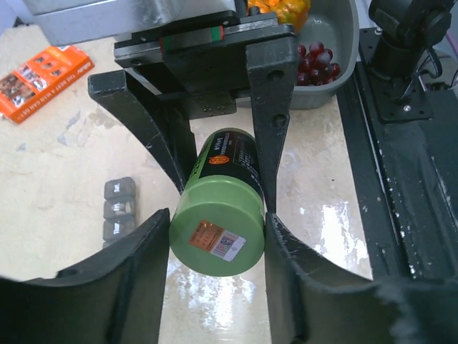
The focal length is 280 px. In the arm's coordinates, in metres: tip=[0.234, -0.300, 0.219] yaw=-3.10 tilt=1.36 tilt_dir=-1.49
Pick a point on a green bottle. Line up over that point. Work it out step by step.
Green bottle: pixel (217, 226)
Where the gripper would land: (218, 220)
Error right in the image ~ 0.002 m
Error up in the image ~ -0.007 m
Image right, in the arm's axes = (cos(yaw), sin(yaw)) = (cos(-3.10), sin(-3.10)) = (-0.999, -0.042)
Image up, in the arm's axes = (-sin(yaw), cos(yaw)) = (0.042, -0.999)
Move = error right * image right + error up * image up = 0.002 * (-0.999, -0.042) + (-0.007) * (0.042, -0.999) = (-0.002, 0.007) m
Target = tip + move = (0.234, -0.300) + (-0.002, 0.007) = (0.232, -0.293) m
Length of the move = sqrt((-0.002)**2 + 0.007**2) = 0.007 m
Lined up before moving (within 0.02 m)? 0.007 < 0.02, so yes
